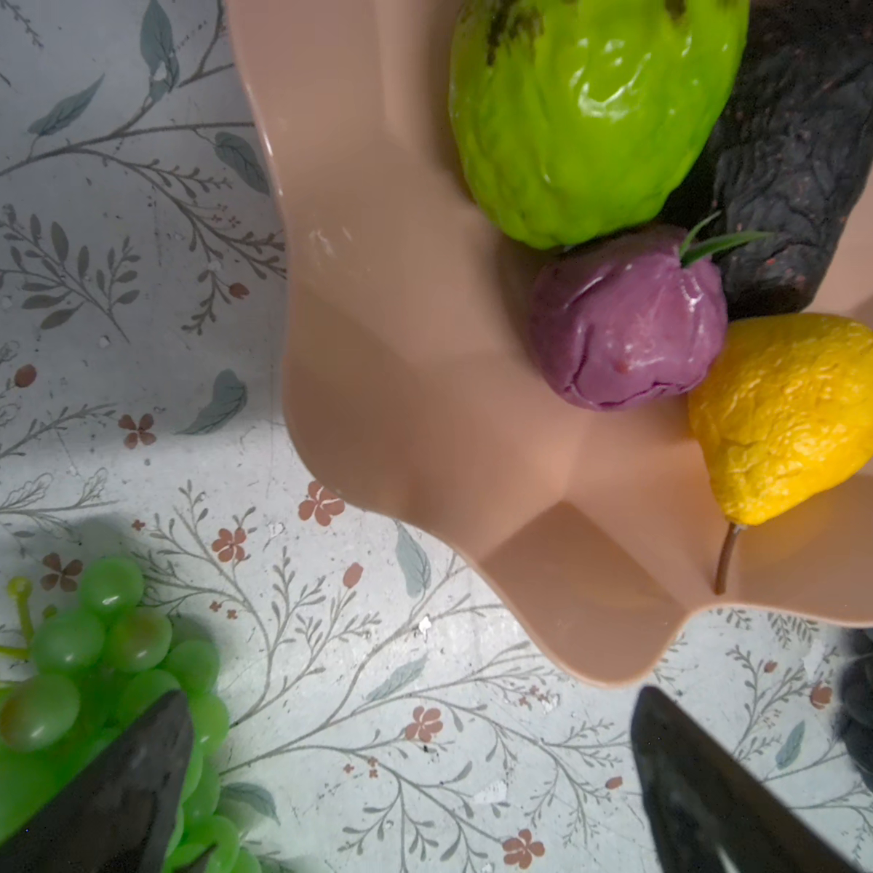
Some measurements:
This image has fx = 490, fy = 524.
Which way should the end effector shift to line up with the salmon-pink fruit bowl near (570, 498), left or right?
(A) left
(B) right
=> B
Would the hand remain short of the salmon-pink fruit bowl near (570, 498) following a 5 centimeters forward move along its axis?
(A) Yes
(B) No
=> A
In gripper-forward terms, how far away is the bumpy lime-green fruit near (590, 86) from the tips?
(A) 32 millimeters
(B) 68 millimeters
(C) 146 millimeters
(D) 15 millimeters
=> B
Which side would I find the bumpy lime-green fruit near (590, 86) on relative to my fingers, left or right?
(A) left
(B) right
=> B
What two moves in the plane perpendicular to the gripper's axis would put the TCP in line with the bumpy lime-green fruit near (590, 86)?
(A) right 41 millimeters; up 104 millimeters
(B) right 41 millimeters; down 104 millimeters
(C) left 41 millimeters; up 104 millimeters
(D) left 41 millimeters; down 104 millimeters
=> A
